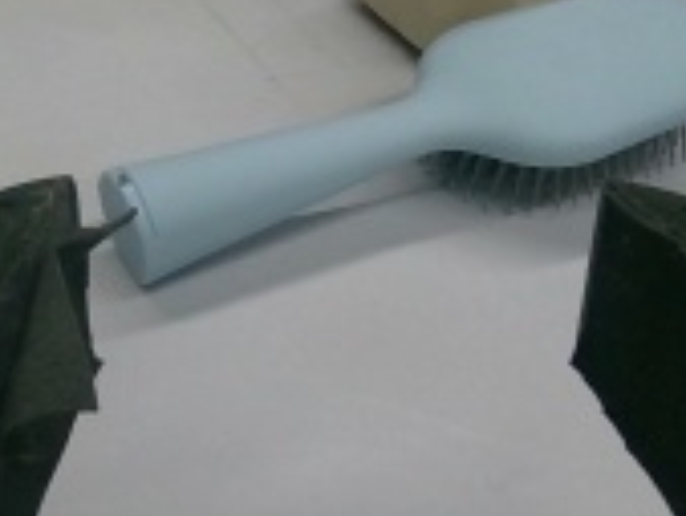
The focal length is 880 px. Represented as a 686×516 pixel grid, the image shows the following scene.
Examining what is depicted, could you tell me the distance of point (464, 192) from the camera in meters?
0.288

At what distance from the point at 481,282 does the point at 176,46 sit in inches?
6.00

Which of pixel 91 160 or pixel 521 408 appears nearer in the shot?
pixel 521 408

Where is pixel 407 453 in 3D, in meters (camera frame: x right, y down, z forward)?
(0.015, 0.046, 0.206)

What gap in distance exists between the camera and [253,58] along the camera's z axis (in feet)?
1.091

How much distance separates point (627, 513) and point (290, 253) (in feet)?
0.366

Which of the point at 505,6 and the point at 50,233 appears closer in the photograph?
the point at 50,233

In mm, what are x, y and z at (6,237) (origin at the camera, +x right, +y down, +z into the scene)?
(-35, -2, 91)

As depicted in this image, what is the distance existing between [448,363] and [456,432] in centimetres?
2.2

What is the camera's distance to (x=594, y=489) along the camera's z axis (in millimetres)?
207

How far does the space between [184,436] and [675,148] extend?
20.8cm

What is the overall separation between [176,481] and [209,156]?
0.278 ft

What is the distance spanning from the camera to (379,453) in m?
0.205

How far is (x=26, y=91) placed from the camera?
294 mm

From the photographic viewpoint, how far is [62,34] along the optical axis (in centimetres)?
32.5

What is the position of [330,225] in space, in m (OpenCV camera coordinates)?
(-0.004, -0.009, 0.265)

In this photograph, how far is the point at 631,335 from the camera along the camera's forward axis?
10.3 centimetres

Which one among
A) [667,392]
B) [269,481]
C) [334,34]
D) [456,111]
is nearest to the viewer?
[667,392]

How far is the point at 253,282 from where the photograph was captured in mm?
241

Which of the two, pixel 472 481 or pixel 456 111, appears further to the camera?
pixel 456 111

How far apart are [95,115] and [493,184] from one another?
13.2 cm

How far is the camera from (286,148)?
0.239m

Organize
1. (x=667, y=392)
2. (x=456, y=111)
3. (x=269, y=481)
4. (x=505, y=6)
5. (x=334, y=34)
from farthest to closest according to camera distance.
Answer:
(x=334, y=34), (x=505, y=6), (x=456, y=111), (x=269, y=481), (x=667, y=392)
